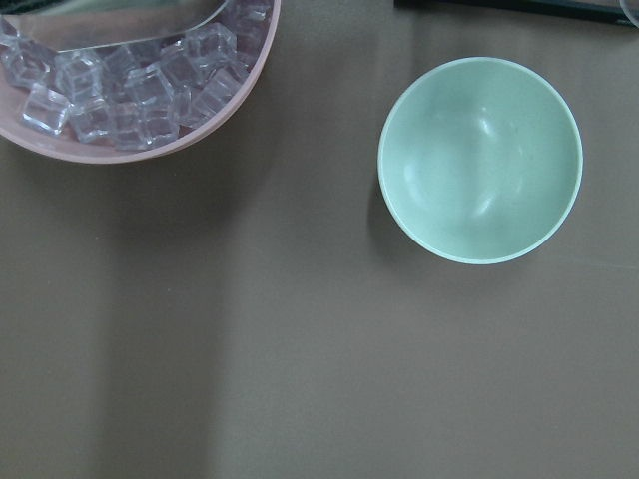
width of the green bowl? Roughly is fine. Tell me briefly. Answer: Measured across, the green bowl comes to 14 centimeters.
